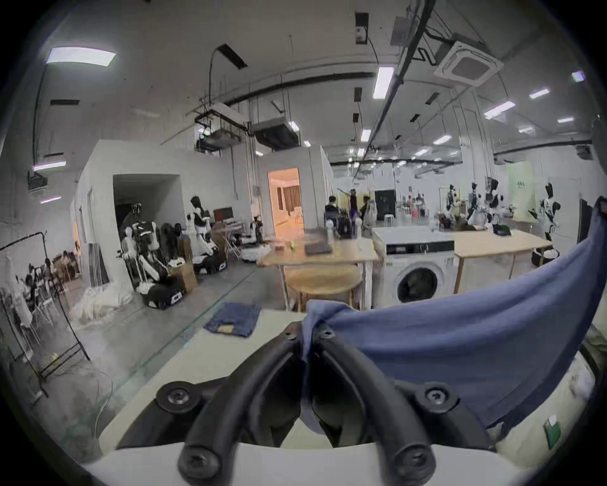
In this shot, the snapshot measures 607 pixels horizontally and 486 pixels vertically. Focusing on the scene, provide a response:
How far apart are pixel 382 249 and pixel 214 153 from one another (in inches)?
244.46

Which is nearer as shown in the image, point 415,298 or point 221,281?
point 415,298

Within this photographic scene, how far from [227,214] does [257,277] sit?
303.3 cm

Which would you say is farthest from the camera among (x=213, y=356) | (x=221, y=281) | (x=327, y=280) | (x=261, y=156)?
(x=261, y=156)

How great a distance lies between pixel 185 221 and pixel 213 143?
2589mm

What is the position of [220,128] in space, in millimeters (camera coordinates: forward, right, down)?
(4064, -2335, -3228)

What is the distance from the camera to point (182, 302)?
214.6 cm

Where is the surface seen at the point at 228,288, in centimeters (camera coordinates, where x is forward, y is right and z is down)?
(259.0, -116.5, 70.1)

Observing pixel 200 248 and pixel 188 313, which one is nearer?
pixel 188 313

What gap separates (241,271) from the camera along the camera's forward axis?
129.16 inches

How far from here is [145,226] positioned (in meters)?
1.99

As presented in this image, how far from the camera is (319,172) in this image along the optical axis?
18.934 feet

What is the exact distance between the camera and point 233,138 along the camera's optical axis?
466.3cm

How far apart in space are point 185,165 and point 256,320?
485.3 cm

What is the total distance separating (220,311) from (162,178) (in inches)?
177.98

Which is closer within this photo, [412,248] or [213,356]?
[213,356]

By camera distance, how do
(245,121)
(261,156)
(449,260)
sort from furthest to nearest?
(261,156) > (245,121) > (449,260)

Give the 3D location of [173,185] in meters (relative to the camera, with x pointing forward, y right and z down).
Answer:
(3.795, -3.454, -1.534)

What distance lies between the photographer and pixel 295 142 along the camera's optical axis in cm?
540.5

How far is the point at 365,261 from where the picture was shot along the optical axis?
126.1 cm

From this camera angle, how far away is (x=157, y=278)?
1.97m

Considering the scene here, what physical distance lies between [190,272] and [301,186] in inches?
180.14

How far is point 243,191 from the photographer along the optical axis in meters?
5.63
